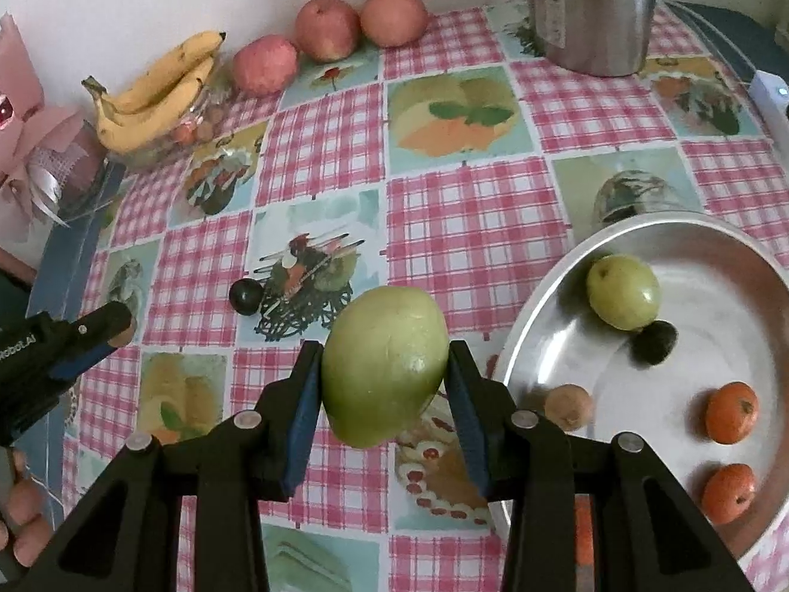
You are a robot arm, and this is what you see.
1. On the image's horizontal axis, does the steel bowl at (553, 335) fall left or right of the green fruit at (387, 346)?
Right
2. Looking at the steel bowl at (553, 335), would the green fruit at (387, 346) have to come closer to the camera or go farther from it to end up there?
Farther
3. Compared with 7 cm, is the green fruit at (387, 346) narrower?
Yes
